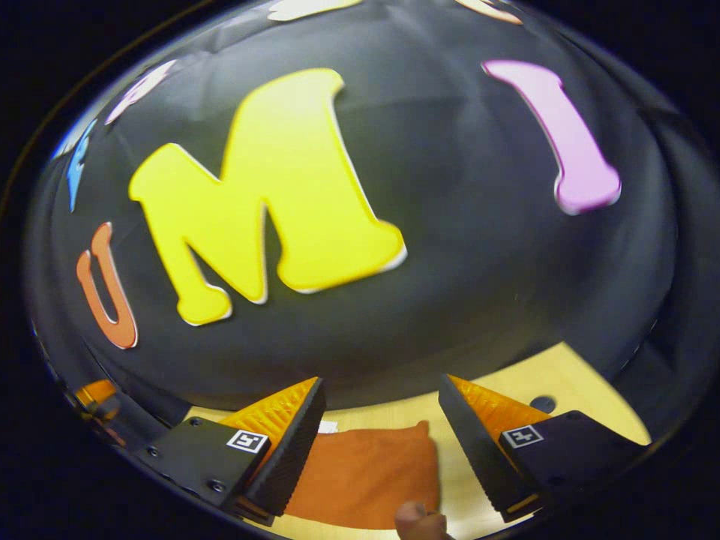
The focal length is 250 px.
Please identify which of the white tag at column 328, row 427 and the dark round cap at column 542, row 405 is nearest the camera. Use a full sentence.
Of the white tag at column 328, row 427 and the dark round cap at column 542, row 405, nearest the camera position is the dark round cap.
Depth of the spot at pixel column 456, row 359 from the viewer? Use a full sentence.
The spot at pixel column 456, row 359 appears at a camera distance of 13.4 inches.
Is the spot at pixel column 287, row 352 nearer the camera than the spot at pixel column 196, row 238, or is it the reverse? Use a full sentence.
Of the spot at pixel column 287, row 352 and the spot at pixel column 196, row 238, the one in front from the camera's view is the spot at pixel column 196, row 238.
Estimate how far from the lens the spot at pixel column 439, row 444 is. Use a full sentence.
In camera coordinates, the spot at pixel column 439, row 444 has a depth of 11.8 inches.
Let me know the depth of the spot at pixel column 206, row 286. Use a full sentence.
From where the picture was taken, the spot at pixel column 206, row 286 is about 11.9 inches away.
